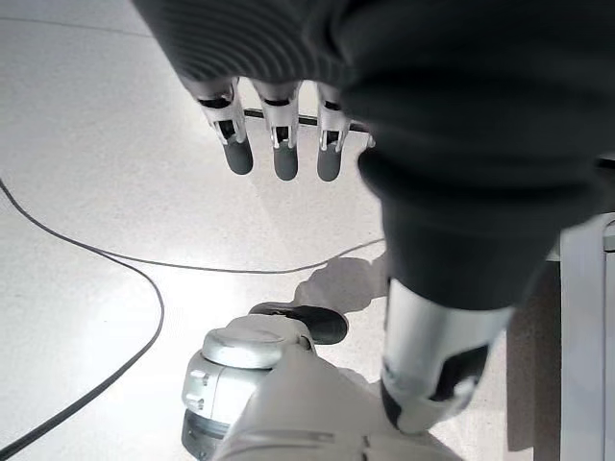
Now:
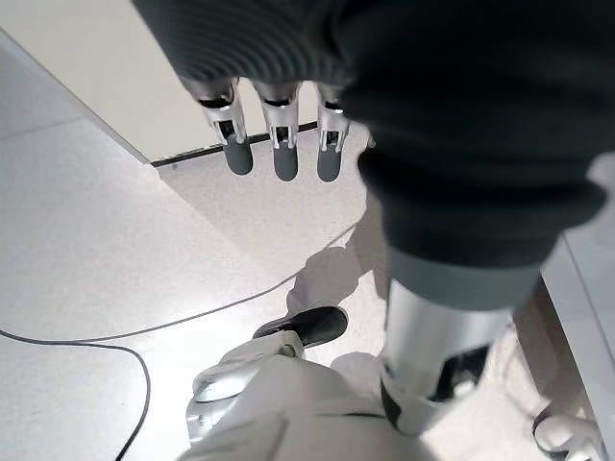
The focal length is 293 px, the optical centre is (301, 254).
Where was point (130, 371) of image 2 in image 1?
[125, 292]
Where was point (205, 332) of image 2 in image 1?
[208, 286]
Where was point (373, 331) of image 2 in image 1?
[368, 352]
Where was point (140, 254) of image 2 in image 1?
[178, 188]
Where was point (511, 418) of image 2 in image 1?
out of view
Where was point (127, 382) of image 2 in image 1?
[116, 303]
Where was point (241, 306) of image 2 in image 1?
[252, 277]
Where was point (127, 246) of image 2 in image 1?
[168, 175]
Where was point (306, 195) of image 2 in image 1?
[355, 196]
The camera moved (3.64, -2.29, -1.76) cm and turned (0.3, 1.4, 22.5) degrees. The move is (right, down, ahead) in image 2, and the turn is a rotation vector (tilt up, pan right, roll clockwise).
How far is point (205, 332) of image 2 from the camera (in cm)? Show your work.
Match in image 1: (208, 286)
Lens distortion: small
Without the rotation = (208, 286) rotated by (-0.3, -1.4, -22.5) degrees = (220, 323)
Parallax in x = 220 − 205 = 15 px
Pixels from centre = 220 − 301 = -81 px
Depth = (focal length × move right − pixels from centre × move ahead) / parallax = (293 × 3.64 − (-81) × (-1.76)) / 15 = (1066.52 − 142.56) / 15 = 923.96 / 15 = 61.6 cm
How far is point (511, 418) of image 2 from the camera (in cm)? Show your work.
Match in image 1: out of view, so can't triangulate
Depth ≈ 59.9 cm
